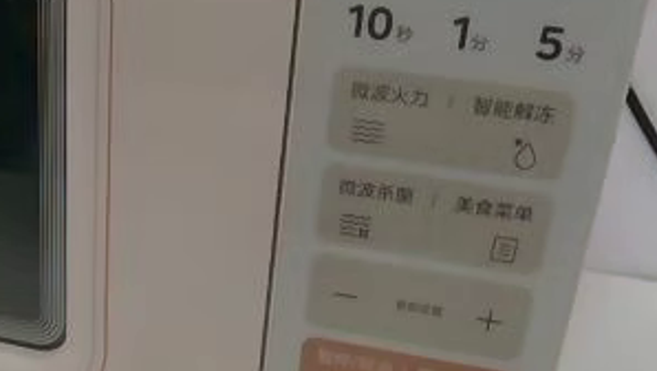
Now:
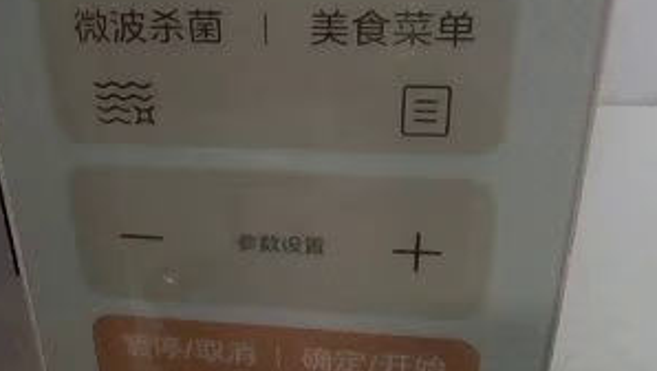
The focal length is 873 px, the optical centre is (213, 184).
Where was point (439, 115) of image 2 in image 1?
[510, 253]
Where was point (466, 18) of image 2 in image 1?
[529, 209]
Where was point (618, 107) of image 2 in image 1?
[606, 275]
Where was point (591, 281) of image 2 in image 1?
out of view
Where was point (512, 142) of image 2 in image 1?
[544, 269]
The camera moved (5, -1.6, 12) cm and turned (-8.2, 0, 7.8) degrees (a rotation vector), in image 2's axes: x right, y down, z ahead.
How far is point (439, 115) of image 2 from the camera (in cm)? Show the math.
Match in image 1: (510, 253)
Lens distortion: small
Corrected for the turn = (510, 253) rotated by (8.2, 0, -7.8) degrees = (509, 87)
Disparity in x = 509 - 439 = 70 px
Pixels from centre = 509 - 213 = 296 px
Depth = (focal length * move right - pixels from centre * move ahead) / disparity = (873 * 5 - 296 * 12) / 70 = (4365 - 3552) / 70 = 813 / 70 = 11.6 cm
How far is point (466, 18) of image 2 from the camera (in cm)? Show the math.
Match in image 1: (529, 209)
Lens distortion: small
Corrected for the turn = (529, 209) rotated by (8.2, 0, -7.8) degrees = (524, 40)
Disparity in x = 524 - 466 = 58 px
Pixels from centre = 524 - 213 = 311 px
Depth = (focal length * move right - pixels from centre * move ahead) / disparity = (873 * 5 - 311 * 12) / 58 = (4365 - 3732) / 58 = 633 / 58 = 10.9 cm
